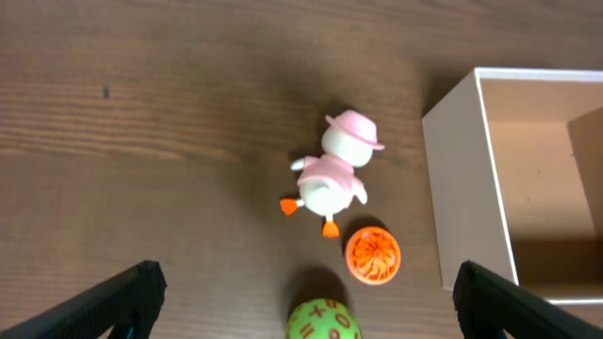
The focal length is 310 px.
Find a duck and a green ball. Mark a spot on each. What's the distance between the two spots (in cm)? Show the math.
Duck: at (330, 185), depth ≈ 27.3 cm
Green ball: at (321, 319), depth ≈ 23.7 cm
Gap across the image ≈ 10.3 cm
Depth gap = 27.3 - 23.7 = 3.6 cm
Distance = sqrt(gap across the image^2 + depth gap^2) = sqrt(10.3^2 + 3.6^2) = 10.9 cm
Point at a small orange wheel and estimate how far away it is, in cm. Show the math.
Position in the image: (373, 259)
Edge pixels: (350, 240), (397, 271)
Span in the image = sqrt((397 - 350)^2 + (271 - 240)^2) = 56 px
Real span ≈ 5.2 cm
Distance = focal length * real span / span in the image = 310 * 5.2 / 56 = 28.8 cm
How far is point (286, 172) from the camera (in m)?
0.325
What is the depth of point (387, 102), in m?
0.357
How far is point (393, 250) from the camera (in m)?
0.289
